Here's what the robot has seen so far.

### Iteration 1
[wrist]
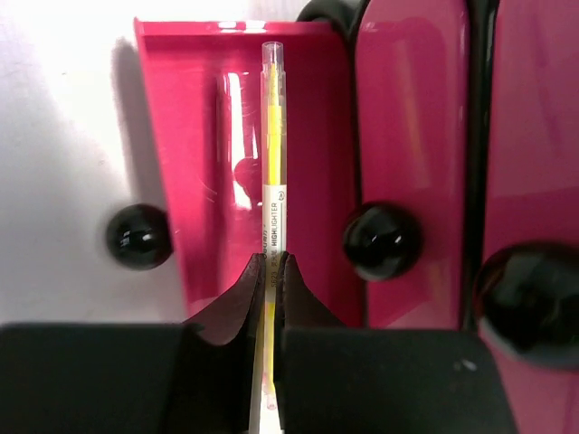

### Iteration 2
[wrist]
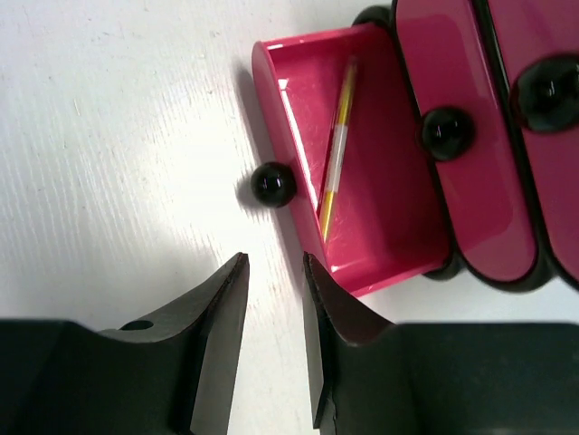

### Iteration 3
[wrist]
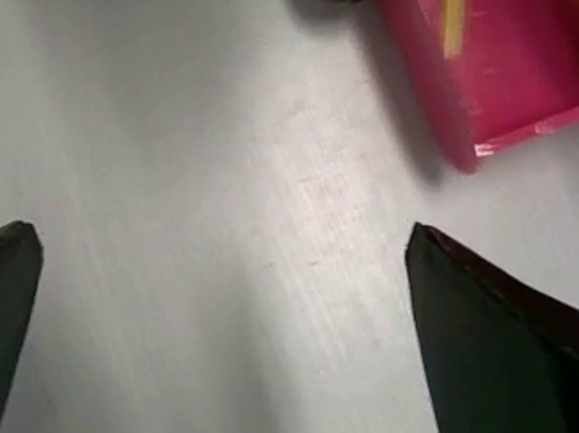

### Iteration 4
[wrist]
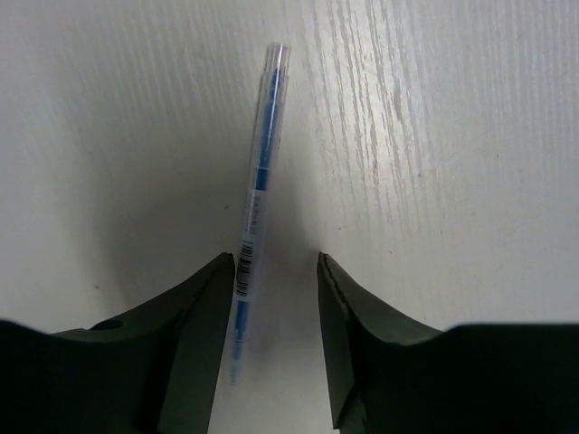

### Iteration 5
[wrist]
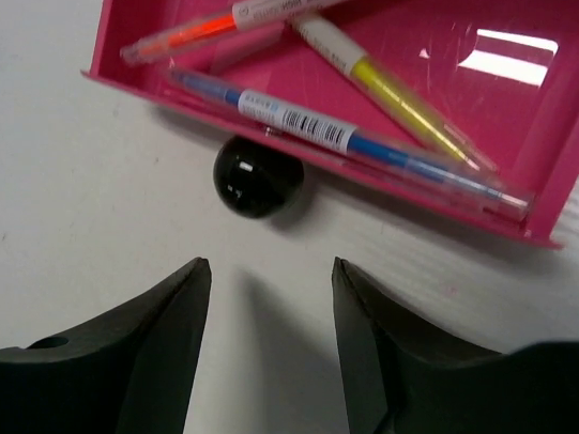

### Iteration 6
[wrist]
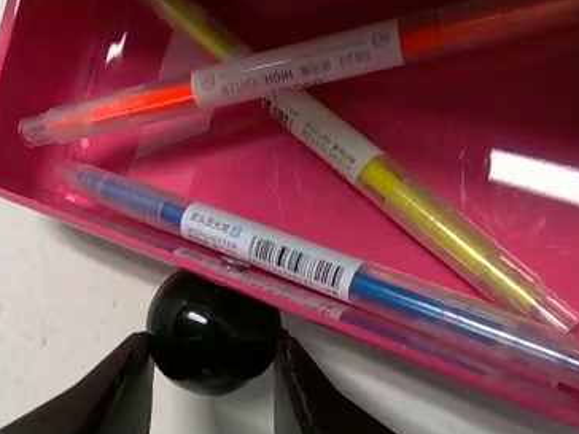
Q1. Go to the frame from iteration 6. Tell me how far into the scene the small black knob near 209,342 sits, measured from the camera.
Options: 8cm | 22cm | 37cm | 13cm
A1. 13cm

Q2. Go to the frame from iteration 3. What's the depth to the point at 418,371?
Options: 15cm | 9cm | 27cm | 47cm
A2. 27cm

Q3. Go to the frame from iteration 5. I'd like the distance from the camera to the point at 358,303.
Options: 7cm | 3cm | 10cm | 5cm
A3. 10cm

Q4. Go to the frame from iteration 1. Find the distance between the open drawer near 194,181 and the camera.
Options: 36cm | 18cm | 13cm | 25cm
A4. 18cm

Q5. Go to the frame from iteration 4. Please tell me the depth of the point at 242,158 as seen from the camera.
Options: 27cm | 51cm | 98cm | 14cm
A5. 14cm

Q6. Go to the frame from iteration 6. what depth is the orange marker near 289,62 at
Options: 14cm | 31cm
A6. 14cm

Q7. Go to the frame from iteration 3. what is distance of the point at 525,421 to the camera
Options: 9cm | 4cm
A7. 9cm

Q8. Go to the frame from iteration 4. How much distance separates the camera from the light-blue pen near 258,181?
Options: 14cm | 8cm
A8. 14cm

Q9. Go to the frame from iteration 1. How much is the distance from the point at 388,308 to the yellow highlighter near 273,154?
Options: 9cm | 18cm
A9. 9cm

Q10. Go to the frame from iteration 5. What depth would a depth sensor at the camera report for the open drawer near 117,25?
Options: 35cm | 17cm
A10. 17cm

